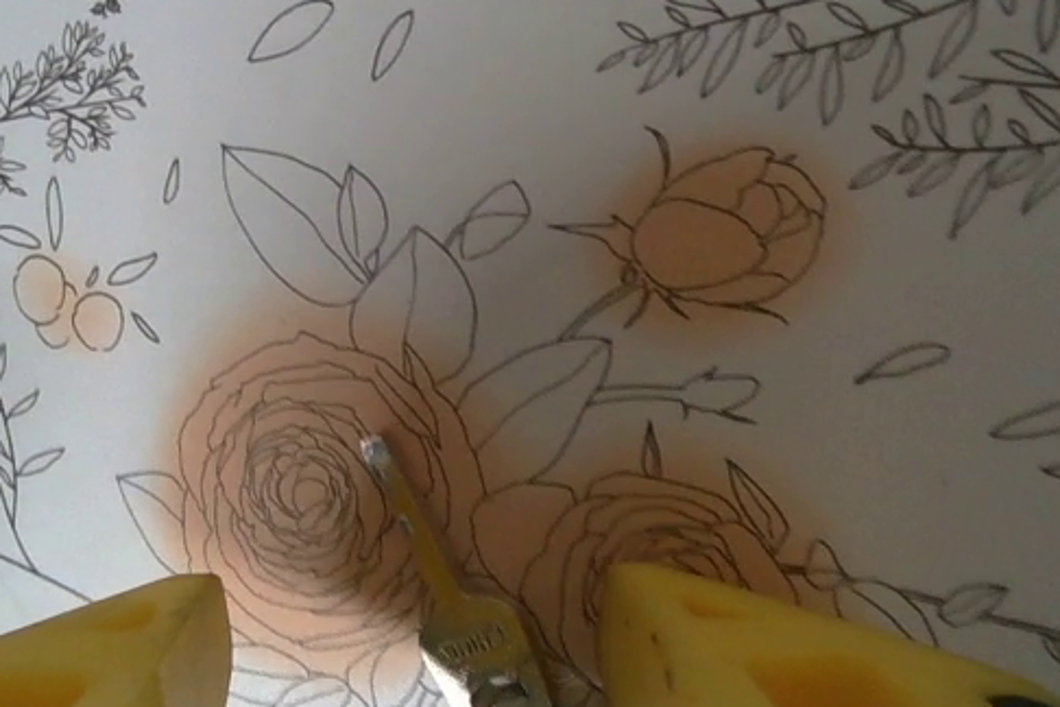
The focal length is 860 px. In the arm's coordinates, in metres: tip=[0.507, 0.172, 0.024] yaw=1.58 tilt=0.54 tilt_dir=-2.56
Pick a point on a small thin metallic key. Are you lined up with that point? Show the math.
Small thin metallic key: pixel (443, 601)
Spot straight below the gripper: (435, 587)
Gap right in the image ≈ 0.001 m
Gap up in the image ≈ -0.001 m
Image right, in the arm's axes = (cos(yaw), sin(yaw)) = (cos(1.58), sin(1.58)) = (-0.009, 1.000)
Image up, in the arm's axes = (-sin(yaw), cos(yaw)) = (-1.000, -0.009)
Move = gap right × image right + gap up × image up = 0.001 × (-0.009, 1.000) + (-0.001) × (-1.000, -0.009) = (0.001, 0.001) m
Goal = tip + move = (0.507, 0.172) + (0.001, 0.001) = (0.508, 0.173) m
Distance to move = √(0.001² + 0.001²) = 0.001 m
Lined up (within 0.02 m)? 0.001 < 0.02, so yes
